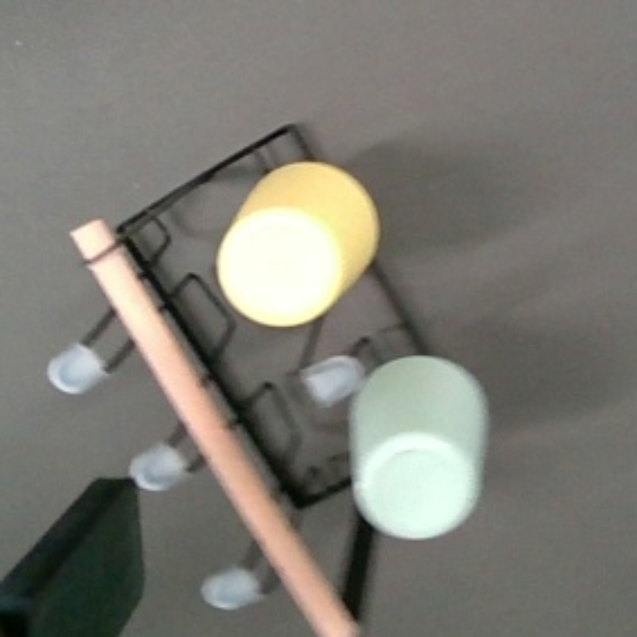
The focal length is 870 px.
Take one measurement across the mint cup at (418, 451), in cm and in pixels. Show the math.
Physical size ≈ 10.0 cm
Opposite edges: (418, 356), (418, 539)
Apparent size = 539 - 356 = 183 px
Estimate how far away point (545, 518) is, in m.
0.60
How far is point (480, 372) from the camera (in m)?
0.58
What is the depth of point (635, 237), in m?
0.56
